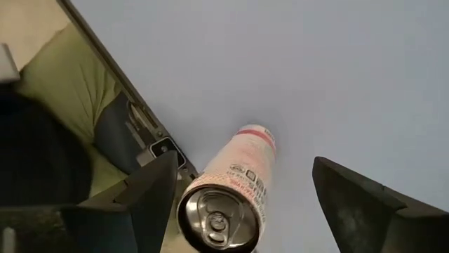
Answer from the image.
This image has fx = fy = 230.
**Does the canned beverage at x=222, y=217 sit on the left-hand side of the gripper in this picture? (yes/no)**
yes

**Give the along-axis distance from the fingertip plane to the canned beverage at x=222, y=217. No need to be exact. Don't use digits.**
one centimetre

